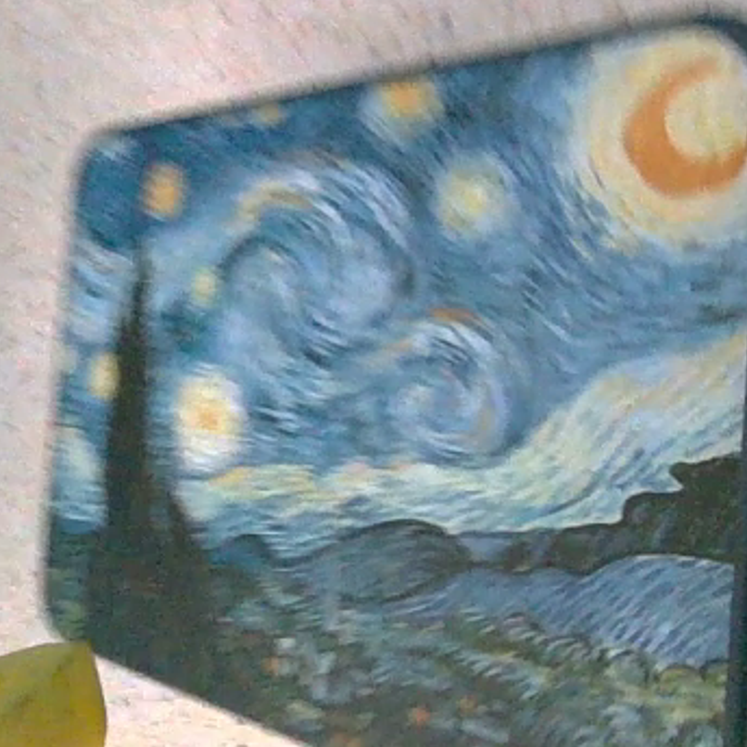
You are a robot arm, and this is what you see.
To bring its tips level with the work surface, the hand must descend twelve centimetres.
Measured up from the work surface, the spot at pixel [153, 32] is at zero centimetres.
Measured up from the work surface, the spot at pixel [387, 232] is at seven centimetres.
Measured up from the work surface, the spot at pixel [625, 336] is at seven centimetres.
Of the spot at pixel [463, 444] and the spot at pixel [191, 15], the spot at pixel [191, 15] is lower.
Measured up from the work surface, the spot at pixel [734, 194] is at seven centimetres.
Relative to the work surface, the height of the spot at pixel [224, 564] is seven centimetres.
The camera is twenty centimetres above the work surface.
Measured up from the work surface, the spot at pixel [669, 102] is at seven centimetres.
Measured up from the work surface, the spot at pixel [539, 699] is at seven centimetres.
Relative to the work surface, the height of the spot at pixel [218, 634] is seven centimetres.
